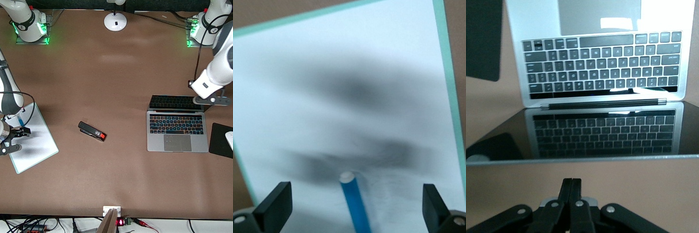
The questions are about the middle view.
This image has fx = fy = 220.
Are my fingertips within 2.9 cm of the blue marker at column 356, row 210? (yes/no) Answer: No.
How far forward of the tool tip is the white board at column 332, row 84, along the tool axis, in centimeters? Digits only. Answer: 5.1
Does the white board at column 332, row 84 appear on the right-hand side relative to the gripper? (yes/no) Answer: No.
